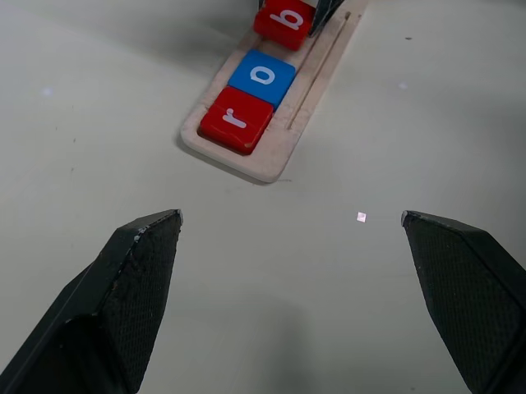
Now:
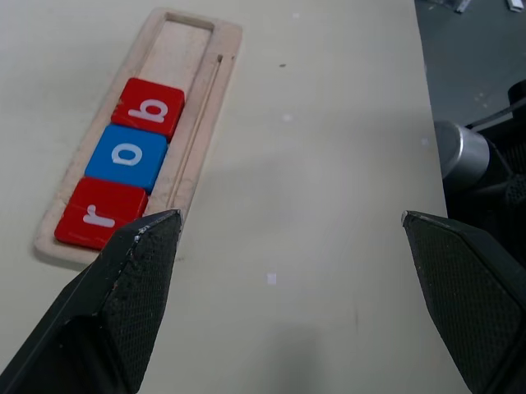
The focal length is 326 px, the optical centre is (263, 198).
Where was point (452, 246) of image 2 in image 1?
on the gripper
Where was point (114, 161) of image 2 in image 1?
[252, 78]
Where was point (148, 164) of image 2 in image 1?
[278, 86]
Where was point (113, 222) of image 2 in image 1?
[244, 124]
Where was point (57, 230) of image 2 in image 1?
[201, 122]
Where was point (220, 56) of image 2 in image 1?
[348, 13]
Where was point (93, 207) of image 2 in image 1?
[231, 110]
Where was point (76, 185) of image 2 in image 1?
[221, 92]
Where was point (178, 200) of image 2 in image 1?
[295, 124]
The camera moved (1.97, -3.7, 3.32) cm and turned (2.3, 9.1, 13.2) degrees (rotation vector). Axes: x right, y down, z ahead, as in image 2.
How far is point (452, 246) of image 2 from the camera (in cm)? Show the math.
Match in image 1: it moves with the camera, so can't triangulate
Depth by eye ≈ 7.6 cm
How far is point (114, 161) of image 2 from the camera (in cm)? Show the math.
Match in image 1: (252, 78)
Lens distortion: small
Without the rotation = (252, 78) rotated by (-2.3, -9.1, -13.2) degrees = (174, 102)
Parallax in x = 174 - 114 = 60 px
Pixels from centre = 174 - 263 = -89 px
Depth = (focal length · move right - pixels from centre · move ahead) / parallax = (326 · 1.97 - (-89) · 3.32) / 60 = (642.22 - (-295.48)) / 60 = 937.7 / 60 = 15.6 cm
